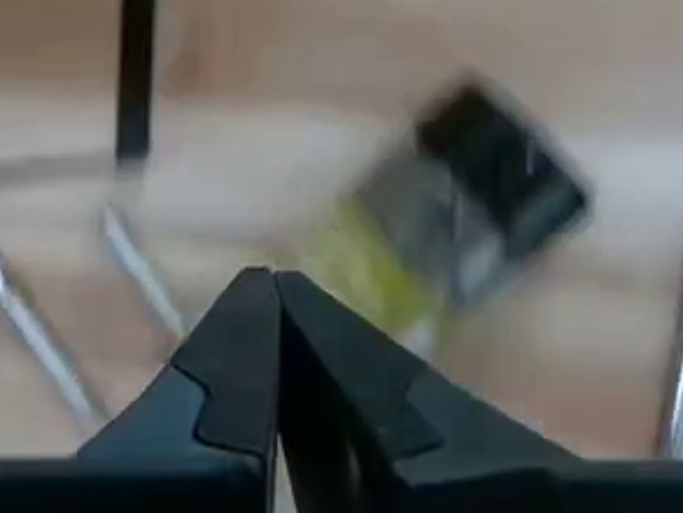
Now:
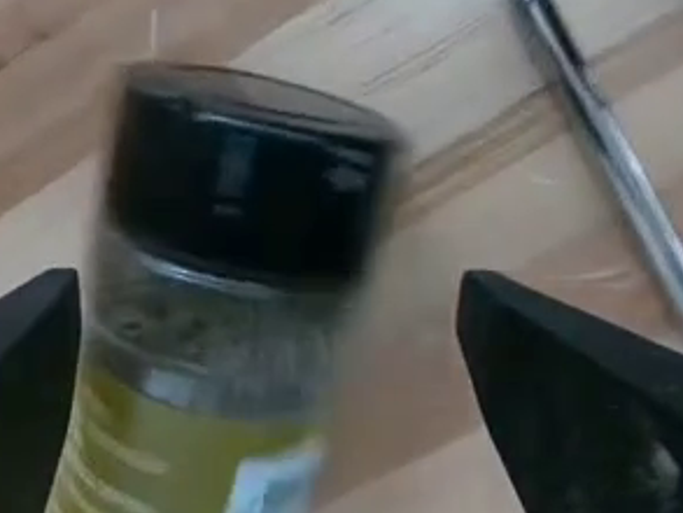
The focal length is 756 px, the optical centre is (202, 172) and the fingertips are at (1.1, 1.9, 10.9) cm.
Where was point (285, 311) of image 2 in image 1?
[482, 226]
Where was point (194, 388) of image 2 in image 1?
[410, 236]
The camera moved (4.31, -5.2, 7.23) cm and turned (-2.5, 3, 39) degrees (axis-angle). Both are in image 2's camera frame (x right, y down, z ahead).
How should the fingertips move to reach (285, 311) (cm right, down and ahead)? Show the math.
In image 1: (482, 226)
Lens distortion: small
With the camera's turn undone = (482, 226) rotated by (2.5, -3, -39) degrees = (403, 22)
Shift in y = 22 − 311 = -289 px
Pixels from centre = 22 − 172 = -150 px
Depth = (focal length × move down − pixels from centre × move ahead) ÷ shift = (756 × (-5.2) − (-150) × 7.23) ÷ (-289) = (-3931.2 − (-1084.5)) ÷ (-289) = -2846.7 ÷ (-289) = 9.9 cm
Right of the camera = (x − centre x) × depth ÷ focal length = (285 − 202) × 9.9 ÷ 756 = 1.1 cm
Down from the camera = (y − centre y) × depth ÷ focal length = (311 − 172) × 9.9 ÷ 756 = 1.8 cm
From the fingertips = (right, down, depth) − fingertips = (1.1, 1.8, 9.9) − (1.1, 1.9, 10.9) = (0.0, -0.1, -1.0) cm
Between the fingers? yes
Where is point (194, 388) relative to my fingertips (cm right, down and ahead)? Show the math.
In image 1: (410, 236)
Lens distortion: small
With the camera's turn undone = (410, 236) rotated by (2.5, -3, -39) degrees = (354, 74)
Shift in y = 74 − 388 = -314 px
Pixels from centre = 74 − 172 = -98 px
Depth = (focal length × move down − pixels from centre × move ahead) ÷ shift = (756 × (-5.2) − (-98) × 7.23) ÷ (-314) = (-3931.2 − (-708.54)) ÷ (-314) = -3222.66 ÷ (-314) = 10.3 cm
Right of the camera = (x − centre x) × depth ÷ focal length = (194 − 202) × 10.3 ÷ 756 = -0.1 cm
Down from the camera = (y − centre y) × depth ÷ focal length = (388 − 172) × 10.3 ÷ 756 = 2.9 cm
From the fingertips = (right, down, depth) − fingertips = (-0.1, 2.9, 10.3) − (1.1, 1.9, 10.9) = (-1.2, 1.0, -0.6) cm
Between the fingers? yes
